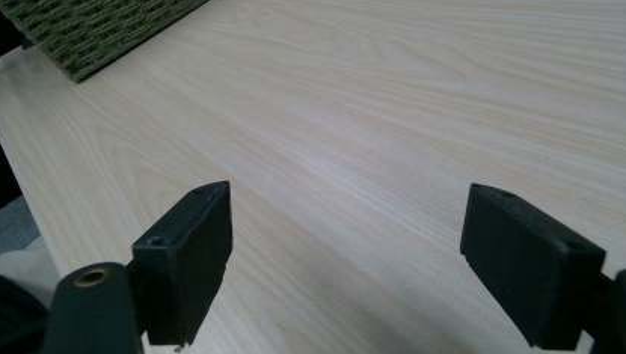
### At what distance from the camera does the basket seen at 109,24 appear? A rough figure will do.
334 millimetres

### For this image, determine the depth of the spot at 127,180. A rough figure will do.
223 millimetres

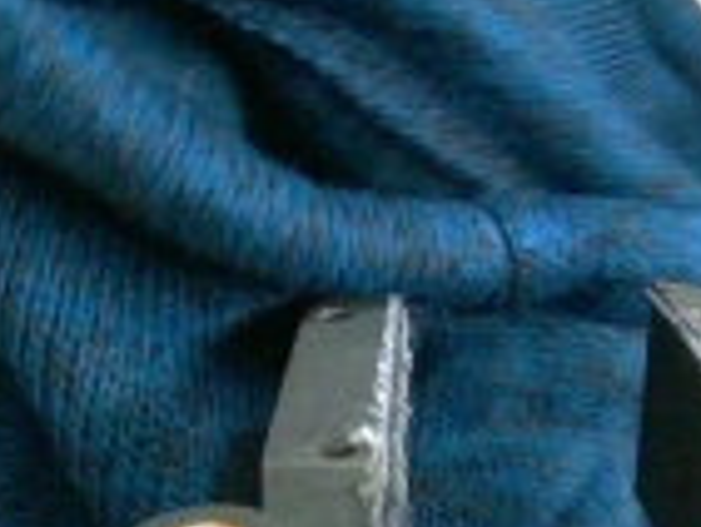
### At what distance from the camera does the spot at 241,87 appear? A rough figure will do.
112 millimetres

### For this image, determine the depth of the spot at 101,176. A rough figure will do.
96 millimetres

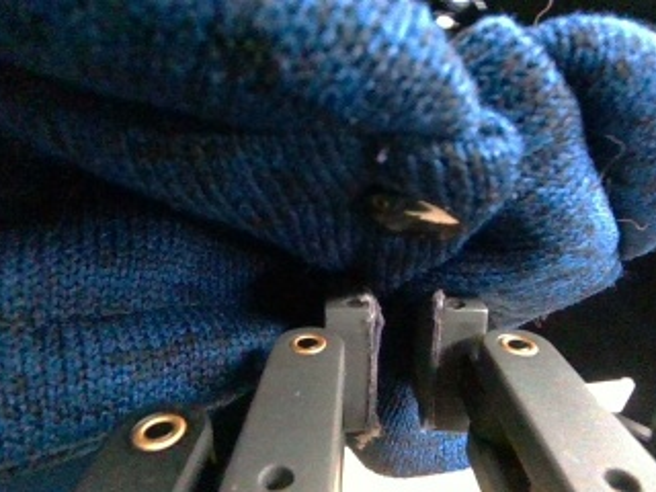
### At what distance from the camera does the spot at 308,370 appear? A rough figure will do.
67 millimetres

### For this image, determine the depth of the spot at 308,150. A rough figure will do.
63 millimetres

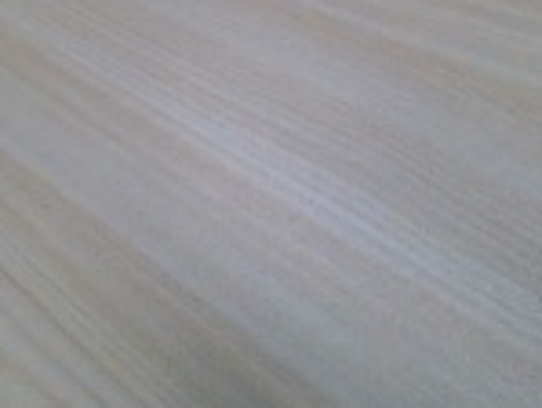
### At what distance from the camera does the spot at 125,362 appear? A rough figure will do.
161 millimetres

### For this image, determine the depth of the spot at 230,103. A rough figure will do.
195 millimetres

